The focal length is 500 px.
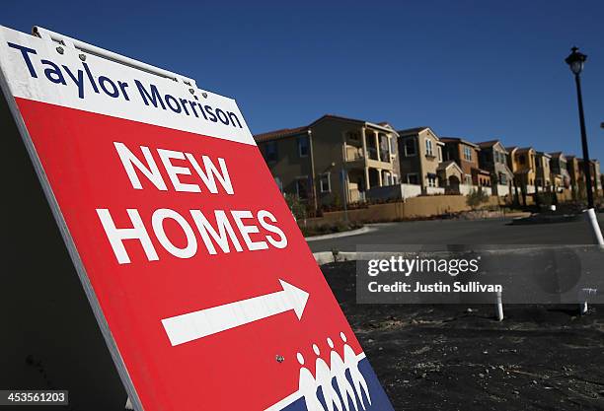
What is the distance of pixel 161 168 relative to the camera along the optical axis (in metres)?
2.22

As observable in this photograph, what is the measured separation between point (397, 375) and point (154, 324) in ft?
9.80

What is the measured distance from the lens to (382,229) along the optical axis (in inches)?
1231

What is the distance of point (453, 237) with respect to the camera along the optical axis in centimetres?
2077

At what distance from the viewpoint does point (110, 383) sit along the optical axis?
8.43 ft

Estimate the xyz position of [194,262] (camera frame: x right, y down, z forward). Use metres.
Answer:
(-0.44, 0.23, 2.04)

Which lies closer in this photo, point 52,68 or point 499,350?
point 52,68

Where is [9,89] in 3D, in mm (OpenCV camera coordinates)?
(-1004, -400, 1707)

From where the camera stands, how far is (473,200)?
46.9m

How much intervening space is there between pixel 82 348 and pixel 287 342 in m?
1.06

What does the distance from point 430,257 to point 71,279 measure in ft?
25.2

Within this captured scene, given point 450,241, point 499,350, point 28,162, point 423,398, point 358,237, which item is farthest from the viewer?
point 358,237

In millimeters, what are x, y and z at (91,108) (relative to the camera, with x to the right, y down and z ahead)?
(-858, -394, 2025)

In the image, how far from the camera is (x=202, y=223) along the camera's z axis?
2.24 meters

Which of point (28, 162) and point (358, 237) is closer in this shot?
point (28, 162)

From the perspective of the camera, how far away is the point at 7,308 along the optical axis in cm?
238

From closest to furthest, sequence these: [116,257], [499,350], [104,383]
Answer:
[116,257] → [104,383] → [499,350]

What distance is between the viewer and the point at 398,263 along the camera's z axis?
30.6 ft

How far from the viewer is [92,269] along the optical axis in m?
1.62

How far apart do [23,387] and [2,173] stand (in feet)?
3.60

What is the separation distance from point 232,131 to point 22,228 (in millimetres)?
1244

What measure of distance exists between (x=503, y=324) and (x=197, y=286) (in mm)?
4858

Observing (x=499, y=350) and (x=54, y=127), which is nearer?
(x=54, y=127)
